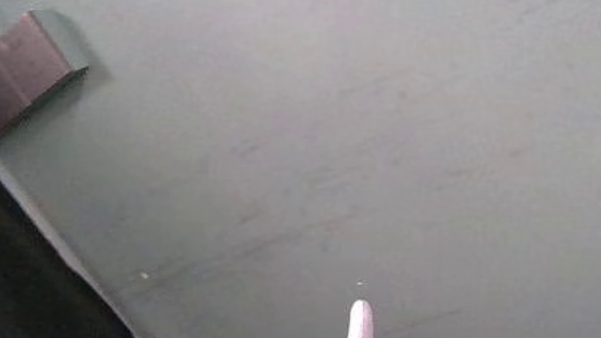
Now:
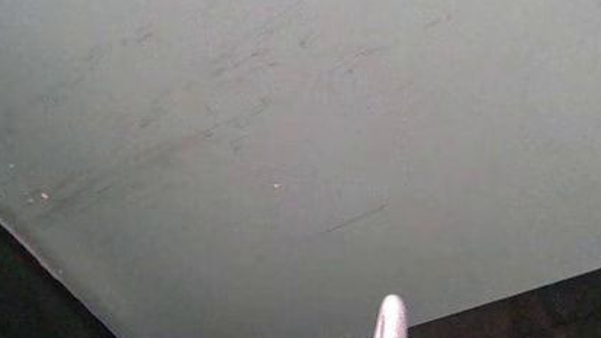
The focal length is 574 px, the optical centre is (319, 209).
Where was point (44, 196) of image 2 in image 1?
[144, 276]
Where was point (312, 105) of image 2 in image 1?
[400, 215]
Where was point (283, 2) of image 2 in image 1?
[380, 126]
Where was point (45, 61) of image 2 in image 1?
[161, 162]
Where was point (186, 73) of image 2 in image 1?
[286, 180]
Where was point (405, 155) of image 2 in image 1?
[485, 266]
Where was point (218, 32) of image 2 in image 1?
[318, 148]
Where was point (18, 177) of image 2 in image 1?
[123, 258]
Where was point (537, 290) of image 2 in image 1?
out of view
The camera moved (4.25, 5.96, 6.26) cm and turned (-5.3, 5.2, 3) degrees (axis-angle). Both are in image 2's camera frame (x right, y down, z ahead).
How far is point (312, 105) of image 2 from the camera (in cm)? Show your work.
In image 1: (400, 215)
Lens distortion: small
Without the rotation = (400, 215) rotated by (5.3, -5.2, -3) degrees = (346, 159)
Shift in y = 159 - 105 = 54 px
Pixels from centre = 159 - 209 = -50 px
Depth = (focal length * move down - pixels from centre * move ahead) / shift = (574 * 5.96 - (-50) * 6.26) / 54 = (3421.04 - (-313)) / 54 = 3734.04 / 54 = 69.1 cm
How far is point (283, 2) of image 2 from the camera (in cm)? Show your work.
In image 1: (380, 126)
Lens distortion: small
Without the rotation = (380, 126) rotated by (5.3, -5.2, -3) degrees = (322, 70)
Shift in y = 70 - 2 = 68 px
Pixels from centre = 70 - 209 = -139 px
Depth = (focal length * move down - pixels from centre * move ahead) / shift = (574 * 5.96 - (-139) * 6.26) / 68 = (3421.04 - (-870.14)) / 68 = 4291.18 / 68 = 63.1 cm
